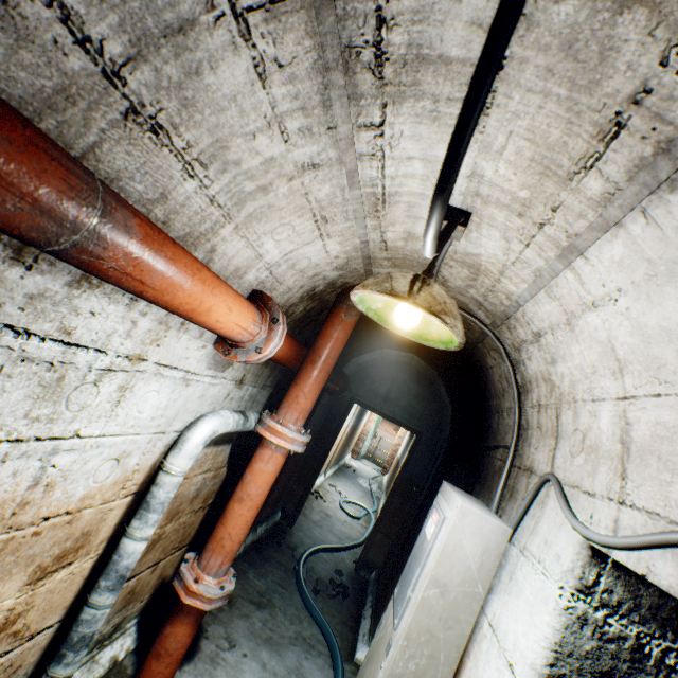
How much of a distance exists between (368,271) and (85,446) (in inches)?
66.4

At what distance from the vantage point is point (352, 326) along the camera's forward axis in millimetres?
2418

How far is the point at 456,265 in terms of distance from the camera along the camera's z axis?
1.84 metres

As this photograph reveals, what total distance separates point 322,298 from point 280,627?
3087mm

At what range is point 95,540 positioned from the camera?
158cm

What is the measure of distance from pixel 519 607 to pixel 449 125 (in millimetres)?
1743

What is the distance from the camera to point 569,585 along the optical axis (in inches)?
44.8

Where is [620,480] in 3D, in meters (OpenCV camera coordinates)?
(0.87, 0.44, 1.05)

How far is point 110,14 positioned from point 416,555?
7.55ft

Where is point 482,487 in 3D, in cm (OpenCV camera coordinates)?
(97, 101, 230)

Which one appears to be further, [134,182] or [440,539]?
[440,539]

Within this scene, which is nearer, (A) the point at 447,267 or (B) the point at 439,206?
(B) the point at 439,206

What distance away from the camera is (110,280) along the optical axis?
36.2 inches

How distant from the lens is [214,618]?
288cm

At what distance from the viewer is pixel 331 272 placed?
213 cm

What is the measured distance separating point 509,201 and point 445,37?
0.58 meters

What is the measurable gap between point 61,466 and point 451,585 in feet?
5.47

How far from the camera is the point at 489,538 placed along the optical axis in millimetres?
1540

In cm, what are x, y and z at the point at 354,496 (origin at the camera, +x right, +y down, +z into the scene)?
(39, 400, 862)

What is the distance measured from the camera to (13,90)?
2.20 feet

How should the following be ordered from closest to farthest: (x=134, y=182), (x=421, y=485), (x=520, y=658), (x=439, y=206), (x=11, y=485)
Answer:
(x=439, y=206), (x=134, y=182), (x=11, y=485), (x=520, y=658), (x=421, y=485)

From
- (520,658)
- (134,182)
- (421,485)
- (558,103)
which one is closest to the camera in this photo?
(558,103)

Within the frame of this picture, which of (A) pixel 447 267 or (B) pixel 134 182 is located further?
(A) pixel 447 267
